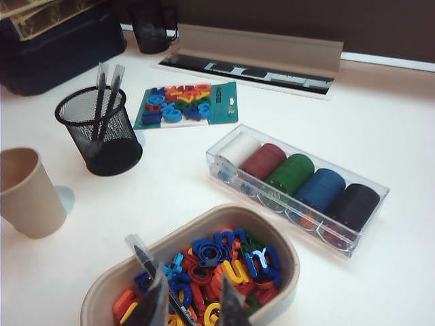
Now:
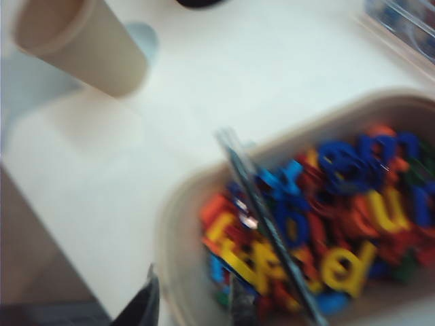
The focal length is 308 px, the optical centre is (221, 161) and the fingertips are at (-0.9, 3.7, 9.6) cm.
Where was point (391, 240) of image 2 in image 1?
[240, 289]
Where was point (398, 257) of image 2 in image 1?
[246, 300]
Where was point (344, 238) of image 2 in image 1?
[213, 296]
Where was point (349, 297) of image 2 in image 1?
out of view
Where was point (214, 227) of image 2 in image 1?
[125, 315]
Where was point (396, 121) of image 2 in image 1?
[231, 223]
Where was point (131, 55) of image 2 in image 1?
[55, 208]
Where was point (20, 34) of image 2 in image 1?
out of view
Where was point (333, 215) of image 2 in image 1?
[205, 282]
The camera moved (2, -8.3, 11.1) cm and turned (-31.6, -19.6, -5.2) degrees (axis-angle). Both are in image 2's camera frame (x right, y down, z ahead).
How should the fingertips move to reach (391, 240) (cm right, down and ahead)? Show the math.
Match in image 1: (240, 289)
Lens distortion: small
With the camera's turn undone = (240, 289) rotated by (31.6, 19.6, 5.2) degrees = (345, 120)
Shift in y = 120 - 240 = -120 px
Pixels from centre = 120 - 161 = -41 px
Depth = (focal length * move down - pixels from centre * move ahead) / shift = (308 * (-8.3) - (-41) * 11.1) / (-120) = (-2556.4 - (-455.1)) / (-120) = -2101.3 / (-120) = 17.5 cm
Right of the camera = (x - centre x) * depth / focal length = (391 - 221) * 17.5 / 308 = 9.7 cm
Down from the camera = (y - centre y) * depth / focal length = (240 - 161) * 17.5 / 308 = 4.5 cm
From the fingertips = (right, down, depth) - fingertips = (9.7, 4.5, 17.5) - (-0.9, 3.7, 9.6) = (10.6, 0.8, 7.9) cm
If I closed now, would that point be between the fingertips? no
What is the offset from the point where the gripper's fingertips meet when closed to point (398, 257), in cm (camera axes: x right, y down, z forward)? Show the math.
Match in image 1: (246, 300)
Lens distortion: small
With the camera's turn undone = (246, 300) rotated by (31.6, 19.6, 5.2) degrees = (349, 130)
Shift in y = 130 - 257 = -127 px
Pixels from centre = 130 - 161 = -31 px
Depth = (focal length * move down - pixels from centre * move ahead) / shift = (308 * (-8.3) - (-31) * 11.1) / (-127) = (-2556.4 - (-344.1)) / (-127) = -2212.3 / (-127) = 17.4 cm
Right of the camera = (x - centre x) * depth / focal length = (398 - 221) * 17.4 / 308 = 10.0 cm
Down from the camera = (y - centre y) * depth / focal length = (257 - 161) * 17.4 / 308 = 5.4 cm
From the fingertips = (right, down, depth) - fingertips = (10.0, 5.4, 17.4) - (-0.9, 3.7, 9.6) = (10.9, 1.7, 7.8) cm
If I closed now, would that point be between the fingertips? no
